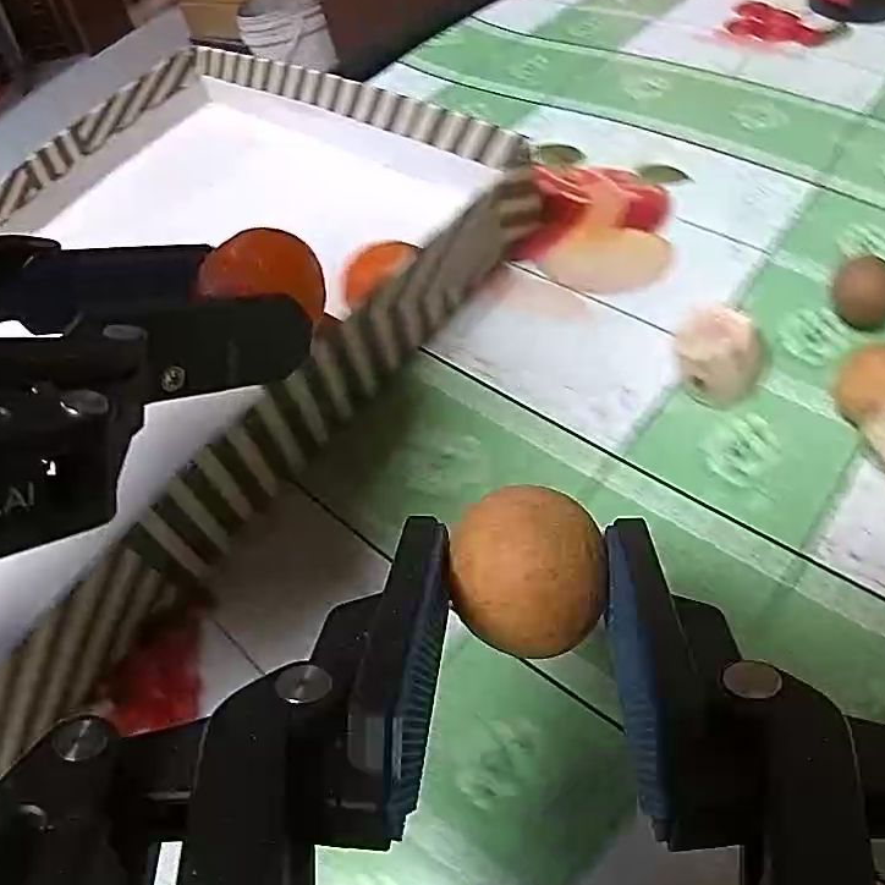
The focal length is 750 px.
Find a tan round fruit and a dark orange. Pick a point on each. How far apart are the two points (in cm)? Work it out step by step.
Tan round fruit: pixel (523, 577), depth ~ 10.6 cm
Dark orange: pixel (265, 258), depth ~ 16.1 cm
Difference in the image plane ~ 7.8 cm
Depth difference = 16.1 - 10.6 = 5.5 cm
Straight-line distance = sqrt(difference in the image plane**2 + depth difference**2) = sqrt(7.8**2 + 5.5**2) = 9.5 cm
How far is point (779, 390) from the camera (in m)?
0.207
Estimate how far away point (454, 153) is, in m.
0.278
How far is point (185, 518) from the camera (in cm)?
17.9
